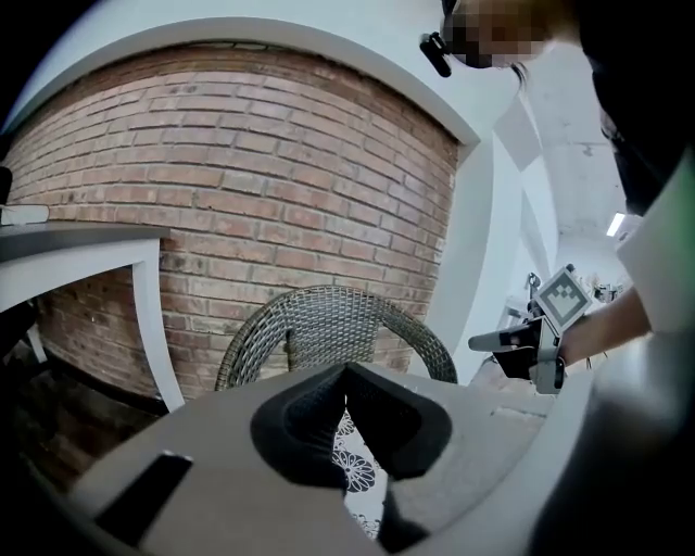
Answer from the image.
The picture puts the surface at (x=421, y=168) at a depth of 548 millimetres.
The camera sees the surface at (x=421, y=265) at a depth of 651 millimetres.
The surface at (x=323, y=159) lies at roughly 415 millimetres from the camera.
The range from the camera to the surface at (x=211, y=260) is 366 millimetres.
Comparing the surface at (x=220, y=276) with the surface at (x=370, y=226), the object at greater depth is the surface at (x=370, y=226).
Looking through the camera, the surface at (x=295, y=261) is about 457 millimetres away.
